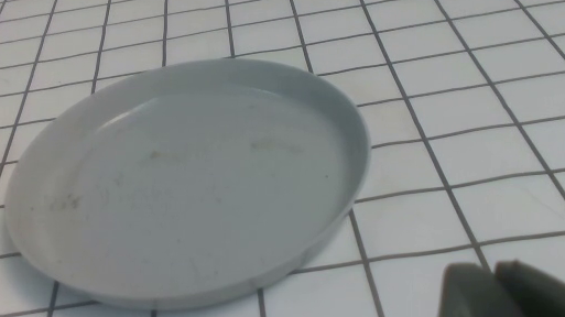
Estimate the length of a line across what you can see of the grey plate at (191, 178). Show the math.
Real size: about 18.7 cm
Opposite edges: (7, 231), (369, 141)
Apparent size = sqrt((369 - 7)^2 + (231 - 141)^2) = 373 px
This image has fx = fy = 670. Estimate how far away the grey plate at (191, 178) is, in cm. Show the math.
Distance = focal length * real size / apparent size = 670 * 18.7 / 373 = 33.6 cm
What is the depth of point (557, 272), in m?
0.282
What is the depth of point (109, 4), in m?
0.552
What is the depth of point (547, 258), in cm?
28.8
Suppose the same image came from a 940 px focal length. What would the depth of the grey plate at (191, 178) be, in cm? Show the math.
Distance = focal length * real size / apparent size = 940 * 18.7 / 373 = 47.1 cm
